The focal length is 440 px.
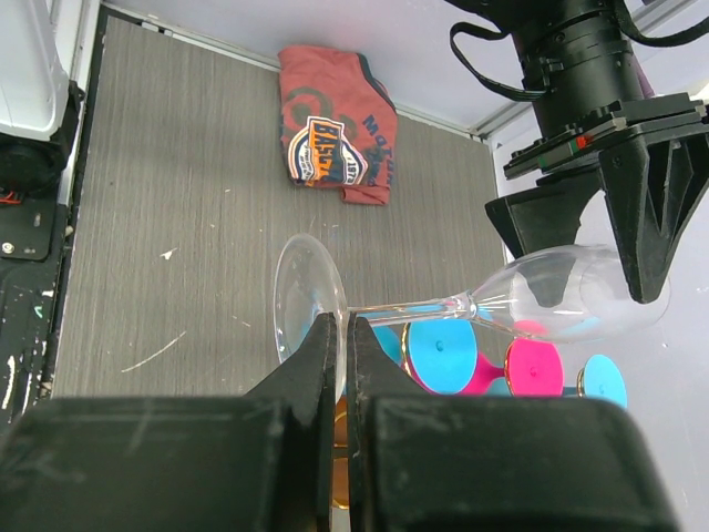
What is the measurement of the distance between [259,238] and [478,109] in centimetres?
55.6

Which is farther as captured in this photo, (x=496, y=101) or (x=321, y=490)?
(x=496, y=101)

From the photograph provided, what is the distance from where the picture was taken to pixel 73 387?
1.473ft

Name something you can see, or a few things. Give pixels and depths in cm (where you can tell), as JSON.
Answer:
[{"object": "table", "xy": [166, 222], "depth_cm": 53.9}, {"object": "clear wine glass", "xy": [554, 299]}, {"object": "red shirt", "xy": [338, 139], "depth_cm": 67.6}]

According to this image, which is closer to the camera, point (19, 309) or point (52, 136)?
point (52, 136)

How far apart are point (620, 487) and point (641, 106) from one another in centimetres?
25.1

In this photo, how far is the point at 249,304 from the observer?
1.856ft

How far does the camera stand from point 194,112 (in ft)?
1.95

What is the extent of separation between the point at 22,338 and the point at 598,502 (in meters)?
0.54

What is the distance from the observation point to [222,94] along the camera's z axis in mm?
623

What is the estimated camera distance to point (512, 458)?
1.25 inches

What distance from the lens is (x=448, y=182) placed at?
81.4 centimetres

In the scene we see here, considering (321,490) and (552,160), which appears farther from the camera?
(552,160)

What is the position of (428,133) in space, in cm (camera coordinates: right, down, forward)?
(15.0, -26.0, 82.1)

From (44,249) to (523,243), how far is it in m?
0.47

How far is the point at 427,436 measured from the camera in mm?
33

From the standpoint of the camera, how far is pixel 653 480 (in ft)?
0.10

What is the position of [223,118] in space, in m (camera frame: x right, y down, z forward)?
(-0.178, -0.217, 0.615)
